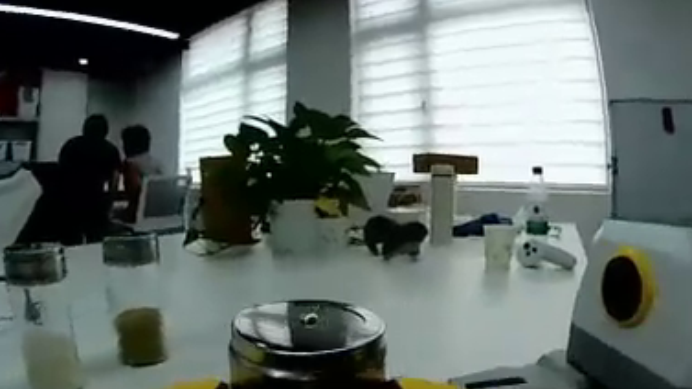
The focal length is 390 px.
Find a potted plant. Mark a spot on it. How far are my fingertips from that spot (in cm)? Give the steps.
Where the fingertips would meet: pixel (304, 362), depth: about 12.4 cm
Potted plant: pixel (301, 162), depth: about 89.2 cm
Ahead = object depth - fingertip depth = 89.2 - 12.4 = 76.8 cm
Right of the fingertips: about -2.0 cm
Down from the fingertips: about -16.8 cm
Distance = sqrt(ahead^2 + right^2 + down^2) = sqrt(76.8^2 + (-2.0)^2 + (-16.8)^2) = 78.6 cm
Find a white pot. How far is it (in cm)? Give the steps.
Location: (296, 233)
Edge pixels: (270, 227), (320, 227)
Span in pixels = 320 - 270 = 50 px
True span: about 12.0 cm
Depth = focal length * true span / span in pixels = 390 * 12.0 / 50 = 93.6 cm
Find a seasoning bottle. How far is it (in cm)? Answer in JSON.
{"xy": [35, 266], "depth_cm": 22.9}
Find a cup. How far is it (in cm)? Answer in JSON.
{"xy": [496, 235], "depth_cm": 70.5}
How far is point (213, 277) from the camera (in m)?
0.684
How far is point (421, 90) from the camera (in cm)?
237.5
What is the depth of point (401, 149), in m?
2.501
